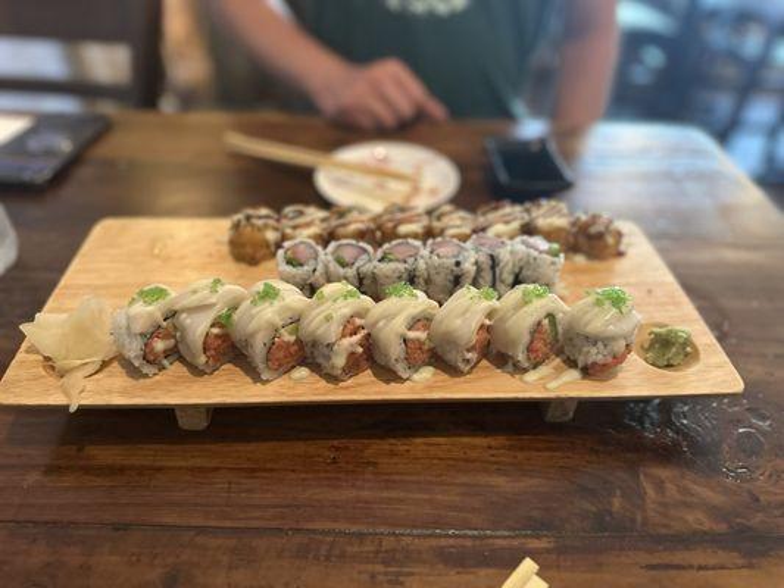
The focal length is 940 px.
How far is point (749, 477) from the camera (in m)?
0.619
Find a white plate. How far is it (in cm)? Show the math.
Location: (384, 188)
Endpoints: (314, 178), (459, 175)
Span in the image = √((459 − 314)² + (178 − 175)²) = 145 px
Actual span ≈ 13.3 cm
Depth = focal length × actual span / span in the image = 940 × 13.3 / 145 = 86.2 cm
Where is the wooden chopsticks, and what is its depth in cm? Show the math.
Location: (305, 156)
Endpoints: (224, 140), (415, 180)
Span in the image = √((415 − 224)² + (180 − 140)²) = 195 px
Actual span ≈ 18.3 cm
Depth = focal length × actual span / span in the image = 940 × 18.3 / 195 = 88.2 cm
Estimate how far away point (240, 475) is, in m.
0.615
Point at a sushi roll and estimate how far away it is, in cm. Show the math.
Location: (337, 330)
Endpoints: (334, 282), (340, 378)
Span in the image = √((340 − 334)² + (378 − 282)²) = 96 px
Actual span ≈ 6.4 cm
Depth = focal length × actual span / span in the image = 940 × 6.4 / 96 = 62.7 cm
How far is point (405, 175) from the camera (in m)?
0.864
